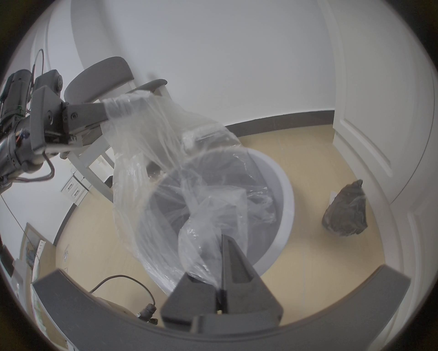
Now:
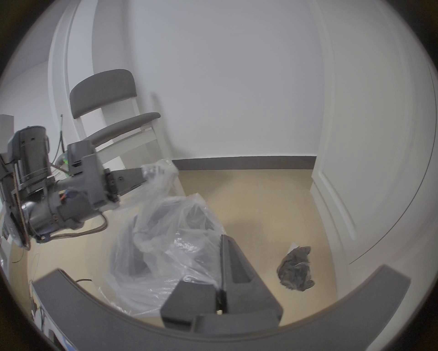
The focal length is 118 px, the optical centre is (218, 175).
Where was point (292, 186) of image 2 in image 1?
[314, 141]
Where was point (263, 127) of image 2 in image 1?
[274, 84]
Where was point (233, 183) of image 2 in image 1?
[253, 147]
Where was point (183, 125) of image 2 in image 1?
[189, 98]
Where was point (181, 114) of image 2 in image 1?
[185, 87]
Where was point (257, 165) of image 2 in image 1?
[274, 125]
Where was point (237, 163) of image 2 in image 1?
[253, 127]
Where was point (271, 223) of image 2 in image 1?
[303, 177]
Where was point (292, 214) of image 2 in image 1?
[321, 166]
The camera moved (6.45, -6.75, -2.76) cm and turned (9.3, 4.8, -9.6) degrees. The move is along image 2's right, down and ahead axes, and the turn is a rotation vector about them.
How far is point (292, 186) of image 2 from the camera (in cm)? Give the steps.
In image 1: (314, 141)
Lens distortion: too large to triangulate
Estimated depth ≈ 56.4 cm
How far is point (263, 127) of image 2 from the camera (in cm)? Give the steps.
In image 1: (274, 84)
Lens distortion: too large to triangulate
Estimated depth ≈ 59.3 cm
